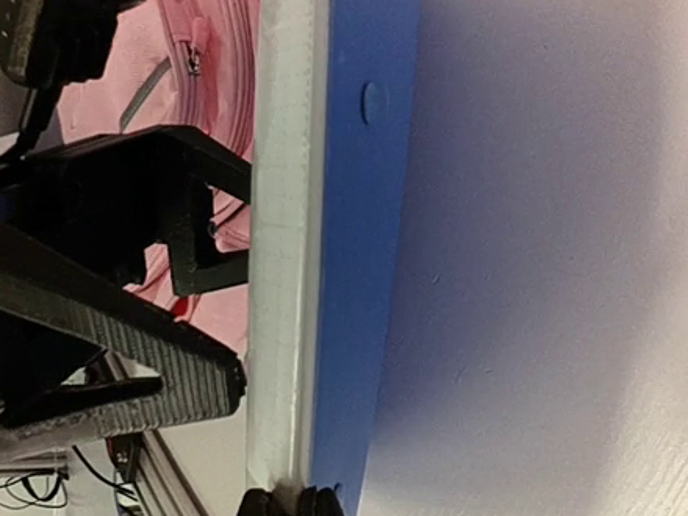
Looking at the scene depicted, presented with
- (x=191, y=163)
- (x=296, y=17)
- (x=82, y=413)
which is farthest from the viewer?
(x=191, y=163)

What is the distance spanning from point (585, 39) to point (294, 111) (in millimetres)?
185

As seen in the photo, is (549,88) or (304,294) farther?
(549,88)

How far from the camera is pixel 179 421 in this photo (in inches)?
4.27

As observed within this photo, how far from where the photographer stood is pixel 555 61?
0.730 feet

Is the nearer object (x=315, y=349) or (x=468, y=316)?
(x=315, y=349)

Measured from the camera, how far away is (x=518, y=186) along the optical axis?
0.236 meters

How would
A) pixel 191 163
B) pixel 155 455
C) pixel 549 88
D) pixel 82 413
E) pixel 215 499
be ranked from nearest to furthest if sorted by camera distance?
pixel 82 413
pixel 191 163
pixel 549 88
pixel 215 499
pixel 155 455

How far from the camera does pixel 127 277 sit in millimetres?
193

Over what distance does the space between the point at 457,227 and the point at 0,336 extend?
207mm

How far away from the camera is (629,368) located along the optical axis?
0.190 m

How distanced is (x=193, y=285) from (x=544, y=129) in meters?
0.166

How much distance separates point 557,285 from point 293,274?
6.44 inches

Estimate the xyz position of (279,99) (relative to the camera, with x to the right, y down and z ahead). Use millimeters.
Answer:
(-11, -27, 88)

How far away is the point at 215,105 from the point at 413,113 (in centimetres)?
11.7

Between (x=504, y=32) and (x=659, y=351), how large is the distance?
0.165 meters

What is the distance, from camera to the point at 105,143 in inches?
6.67

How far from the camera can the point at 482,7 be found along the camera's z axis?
25.4 centimetres

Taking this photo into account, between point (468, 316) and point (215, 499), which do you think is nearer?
point (468, 316)

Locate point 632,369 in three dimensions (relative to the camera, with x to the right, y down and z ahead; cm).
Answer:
(11.4, 4.4, 18.9)

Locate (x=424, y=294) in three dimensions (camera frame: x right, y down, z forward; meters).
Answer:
(0.041, 0.019, 0.274)

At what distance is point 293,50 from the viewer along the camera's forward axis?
8.5cm

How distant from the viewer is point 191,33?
0.309m
